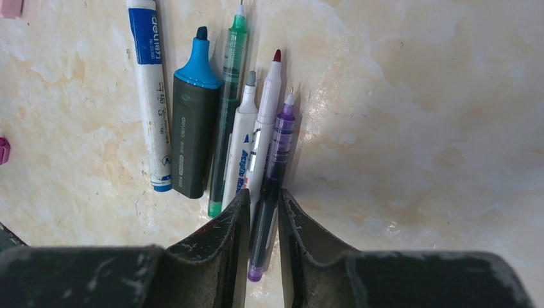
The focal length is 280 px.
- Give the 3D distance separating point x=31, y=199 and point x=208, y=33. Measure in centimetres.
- Approximately 31.6 centimetres.
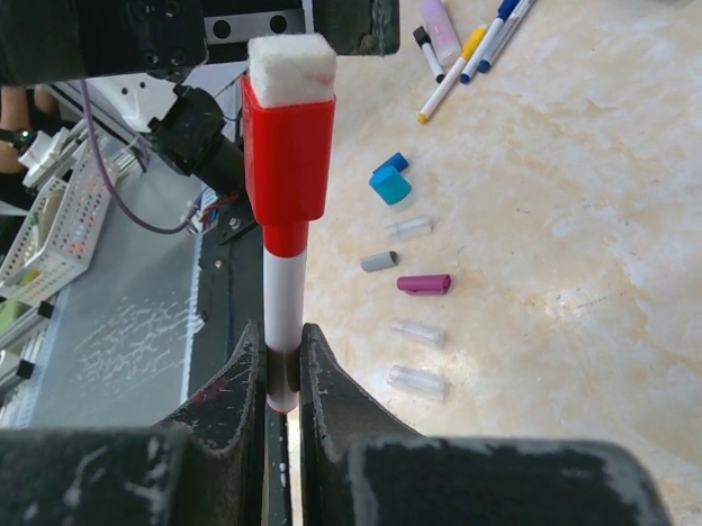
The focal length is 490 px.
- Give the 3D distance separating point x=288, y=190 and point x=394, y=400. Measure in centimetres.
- Approximately 28.5 centimetres.
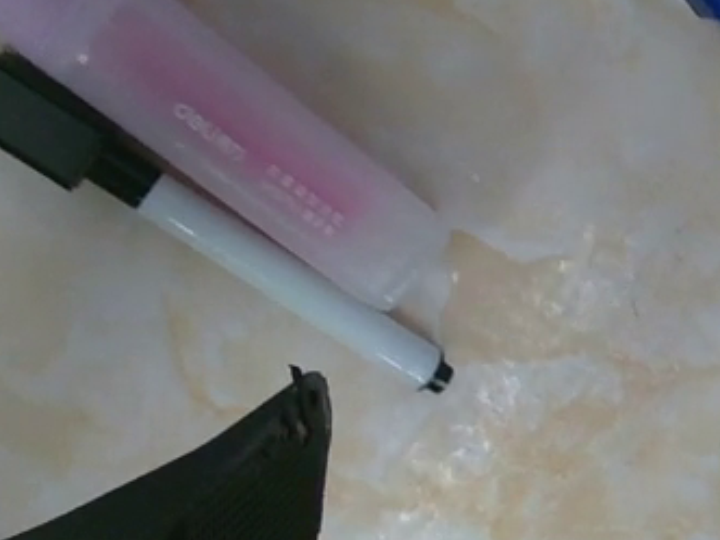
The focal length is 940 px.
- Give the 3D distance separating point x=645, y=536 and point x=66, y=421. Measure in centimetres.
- Approximately 13.6 centimetres.
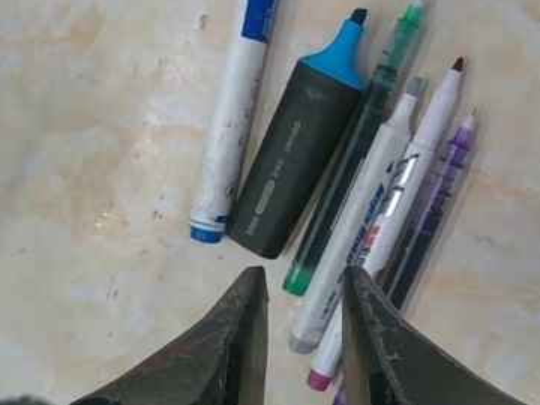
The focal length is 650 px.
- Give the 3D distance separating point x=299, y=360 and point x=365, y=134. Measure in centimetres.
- Approximately 9.4 centimetres.
